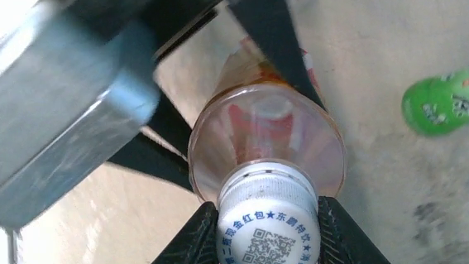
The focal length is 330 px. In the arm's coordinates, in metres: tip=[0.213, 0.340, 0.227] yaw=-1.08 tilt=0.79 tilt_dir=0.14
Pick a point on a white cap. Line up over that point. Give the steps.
White cap: pixel (267, 242)
Where the gripper would land: (193, 197)
Error right in the image ≈ -0.006 m (measured in the arm's xy plane; from this camera angle, the point appears right of the landing spot)
Error up in the image ≈ -0.005 m
Image right, in the arm's axes = (cos(yaw), sin(yaw)) = (cos(-1.08), sin(-1.08)) = (0.471, -0.882)
Image up, in the arm's axes = (-sin(yaw), cos(yaw)) = (0.882, 0.471)
Move = error right × image right + error up × image up = -0.006 × (0.471, -0.882) + (-0.005) × (0.882, 0.471) = (-0.007, 0.003) m
Goal = tip + move = (0.213, 0.340) + (-0.007, 0.003) = (0.206, 0.343) m
Distance to move = √((-0.007)² + 0.003²) = 0.008 m
Lined up to begin with (within 0.02 m)? 0.008 < 0.02, so yes
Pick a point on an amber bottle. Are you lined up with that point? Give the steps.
Amber bottle: pixel (266, 128)
Where the gripper would land: (193, 197)
Error right in the image ≈ 0.005 m
Error up in the image ≈ 0.030 m
Image right, in the arm's axes = (cos(yaw), sin(yaw)) = (cos(-1.08), sin(-1.08)) = (0.471, -0.882)
Image up, in the arm's axes = (-sin(yaw), cos(yaw)) = (0.882, 0.471)
Move = error right × image right + error up × image up = 0.005 × (0.471, -0.882) + 0.030 × (0.882, 0.471) = (0.029, 0.010) m
Goal = tip + move = (0.213, 0.340) + (0.029, 0.010) = (0.242, 0.350) m
Distance to move = √(0.029² + 0.010²) = 0.031 m
Lined up (within 0.02 m)? 0.031 ≥ 0.02, so no
